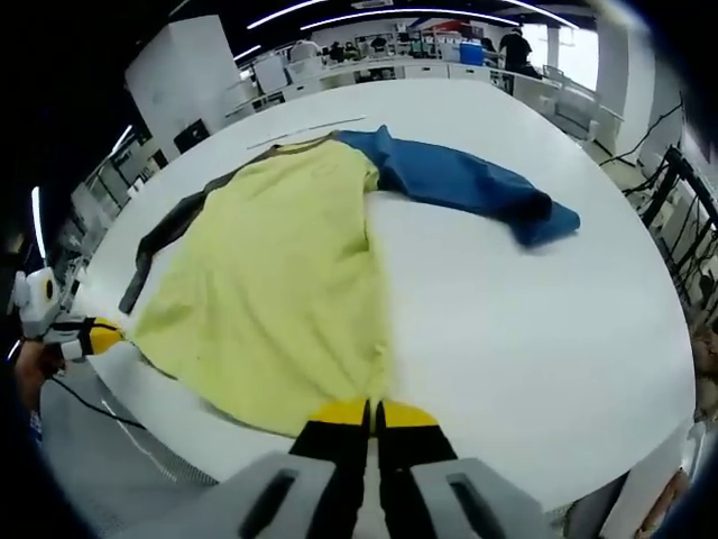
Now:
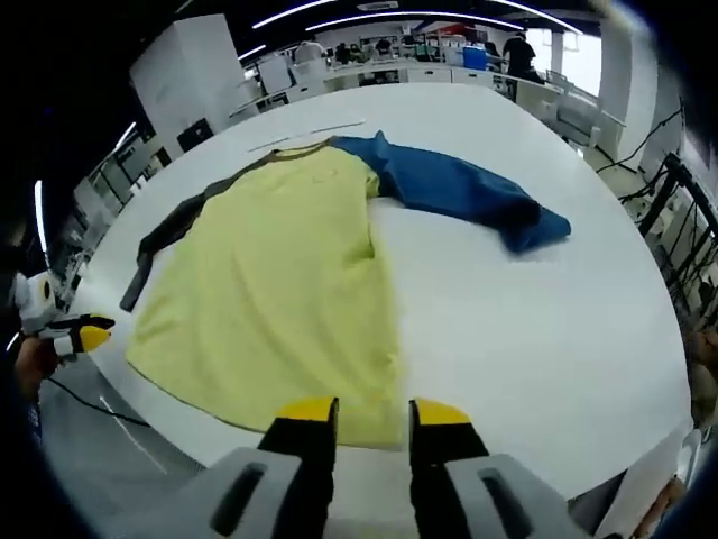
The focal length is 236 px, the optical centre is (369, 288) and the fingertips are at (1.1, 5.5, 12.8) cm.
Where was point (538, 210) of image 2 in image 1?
[550, 203]
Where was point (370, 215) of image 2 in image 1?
[368, 208]
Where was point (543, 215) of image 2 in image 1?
[554, 208]
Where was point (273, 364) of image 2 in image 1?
[269, 360]
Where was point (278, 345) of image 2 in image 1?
[274, 340]
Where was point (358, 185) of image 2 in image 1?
[357, 179]
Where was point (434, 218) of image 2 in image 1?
[441, 211]
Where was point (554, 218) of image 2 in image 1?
[564, 211]
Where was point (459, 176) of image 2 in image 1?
[465, 170]
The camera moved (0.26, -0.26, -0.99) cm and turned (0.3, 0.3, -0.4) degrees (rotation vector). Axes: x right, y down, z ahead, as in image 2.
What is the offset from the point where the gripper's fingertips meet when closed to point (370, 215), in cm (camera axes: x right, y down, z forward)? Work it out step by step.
Match in image 1: (368, 208)
Lens distortion: small
With the camera's turn undone = (368, 208) rotated by (-0.3, -0.3, 0.4) degrees = (367, 209)
Disparity in y = 209 - 215 = -6 px, too small to triangulate
Depth by eye ≈ 22.8 cm
Right of the camera ≈ 0.2 cm
Down from the camera ≈ -7.4 cm
Offset = (right, down, depth) - fingertips = (0.2, -7.4, 22.8) - (1.1, 5.5, 12.8) = (-0.9, -12.9, 10.0) cm
Would closing now pinch that exact spot? no
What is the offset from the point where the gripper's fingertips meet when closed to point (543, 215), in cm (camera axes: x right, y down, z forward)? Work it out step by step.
Match in image 1: (554, 208)
Lens distortion: too large to triangulate
Depth by eye ≈ 17.8 cm
Right of the camera ≈ 17.2 cm
Down from the camera ≈ -7.3 cm
Offset = (right, down, depth) - fingertips = (17.2, -7.3, 17.8) - (1.1, 5.5, 12.8) = (16.1, -12.8, 5.0) cm
Would closing now pinch that exact spot? no
